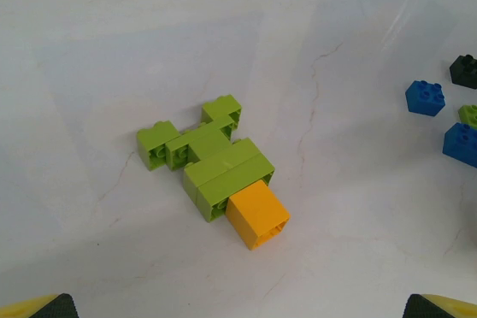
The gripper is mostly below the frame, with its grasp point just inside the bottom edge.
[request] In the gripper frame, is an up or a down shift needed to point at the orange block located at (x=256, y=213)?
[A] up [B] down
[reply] [B]
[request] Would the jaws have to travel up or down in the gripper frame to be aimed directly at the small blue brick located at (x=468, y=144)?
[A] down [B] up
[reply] [A]
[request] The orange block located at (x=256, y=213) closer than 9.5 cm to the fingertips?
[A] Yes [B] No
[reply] [B]
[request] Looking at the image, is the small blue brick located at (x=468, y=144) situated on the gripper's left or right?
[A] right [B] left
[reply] [A]
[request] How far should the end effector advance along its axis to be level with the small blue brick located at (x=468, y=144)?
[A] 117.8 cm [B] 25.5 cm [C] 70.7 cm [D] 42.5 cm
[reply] [B]
